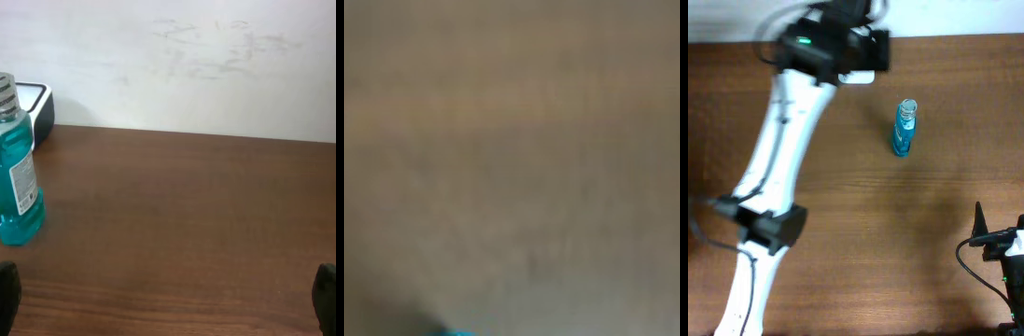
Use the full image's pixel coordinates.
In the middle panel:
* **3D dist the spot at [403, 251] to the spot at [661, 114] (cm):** 21.7
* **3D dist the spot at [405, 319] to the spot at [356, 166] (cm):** 10.0
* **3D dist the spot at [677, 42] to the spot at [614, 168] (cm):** 11.7
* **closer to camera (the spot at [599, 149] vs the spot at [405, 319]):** spot at [405, 319]
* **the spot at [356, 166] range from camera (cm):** 38.0
